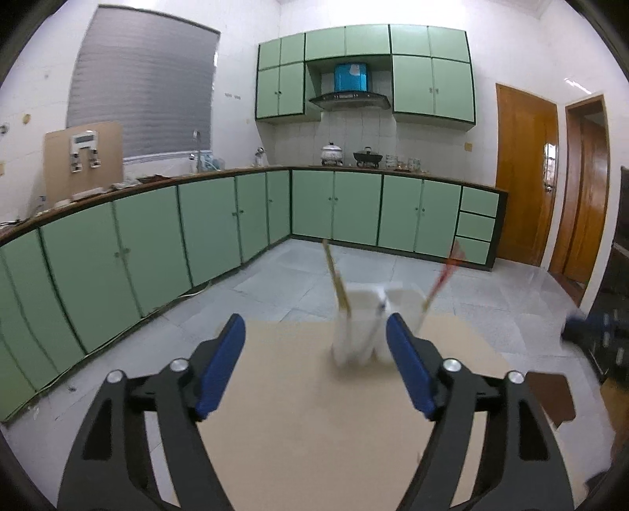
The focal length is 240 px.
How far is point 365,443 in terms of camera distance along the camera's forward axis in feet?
0.818

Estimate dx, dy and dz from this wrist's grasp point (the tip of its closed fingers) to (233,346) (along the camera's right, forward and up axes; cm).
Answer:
(-3.7, -3.1, -0.5)

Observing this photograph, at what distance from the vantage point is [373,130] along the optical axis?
2402 mm

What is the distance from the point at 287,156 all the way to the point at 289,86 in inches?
37.74

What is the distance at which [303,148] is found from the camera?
2.796 metres

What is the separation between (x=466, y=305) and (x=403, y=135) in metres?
1.884

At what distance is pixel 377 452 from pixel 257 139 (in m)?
2.981

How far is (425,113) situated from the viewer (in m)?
1.752

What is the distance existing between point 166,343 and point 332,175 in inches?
77.72

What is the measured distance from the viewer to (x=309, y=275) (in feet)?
6.074

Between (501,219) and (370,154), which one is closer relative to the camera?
(501,219)

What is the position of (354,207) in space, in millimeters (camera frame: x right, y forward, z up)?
(373, 2272, 484)

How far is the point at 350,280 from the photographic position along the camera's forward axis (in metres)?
1.798

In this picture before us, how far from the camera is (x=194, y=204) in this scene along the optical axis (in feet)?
4.518

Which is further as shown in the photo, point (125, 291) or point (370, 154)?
point (370, 154)

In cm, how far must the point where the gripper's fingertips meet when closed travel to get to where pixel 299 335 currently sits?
35.6

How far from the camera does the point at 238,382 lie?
346 mm

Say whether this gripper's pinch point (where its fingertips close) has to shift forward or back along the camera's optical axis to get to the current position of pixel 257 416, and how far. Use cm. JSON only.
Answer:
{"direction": "forward", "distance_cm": 15.8}

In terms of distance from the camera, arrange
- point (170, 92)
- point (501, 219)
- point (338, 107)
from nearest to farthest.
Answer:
point (170, 92)
point (501, 219)
point (338, 107)

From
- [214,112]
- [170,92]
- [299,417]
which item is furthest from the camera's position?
[214,112]

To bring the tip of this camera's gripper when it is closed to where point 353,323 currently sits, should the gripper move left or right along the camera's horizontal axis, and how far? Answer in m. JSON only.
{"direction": "right", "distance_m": 0.055}

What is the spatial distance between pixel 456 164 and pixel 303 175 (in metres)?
1.672

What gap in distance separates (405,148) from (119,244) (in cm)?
268.3

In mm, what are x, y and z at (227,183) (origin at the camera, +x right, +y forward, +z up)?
(-632, 1592, 531)

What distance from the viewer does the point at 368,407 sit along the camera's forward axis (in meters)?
0.306

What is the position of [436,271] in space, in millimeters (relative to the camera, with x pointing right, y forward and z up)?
(1059, 1939, -120)

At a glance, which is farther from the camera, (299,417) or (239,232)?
(239,232)
